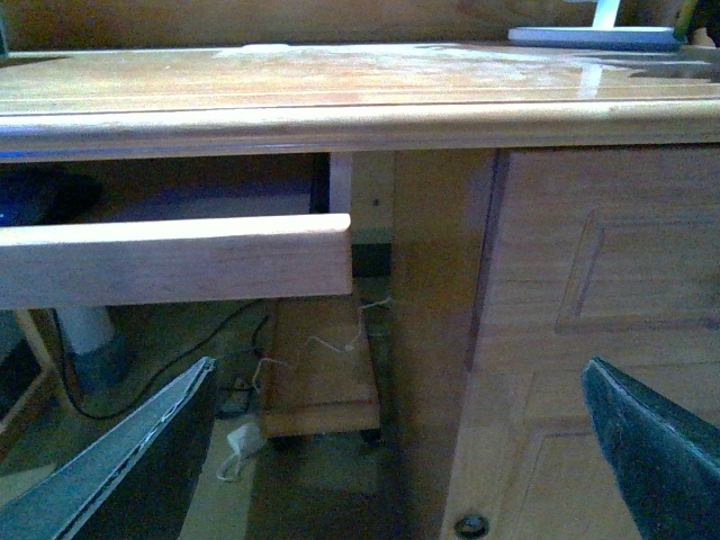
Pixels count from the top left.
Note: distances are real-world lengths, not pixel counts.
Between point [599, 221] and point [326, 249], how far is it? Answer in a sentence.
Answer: I get 20.1 cm.
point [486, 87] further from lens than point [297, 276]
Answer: yes
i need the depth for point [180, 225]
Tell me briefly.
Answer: Estimated at 25.0 cm.
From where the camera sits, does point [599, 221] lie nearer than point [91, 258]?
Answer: no
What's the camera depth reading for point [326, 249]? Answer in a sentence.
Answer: Point [326, 249] sits about 25.5 cm away.
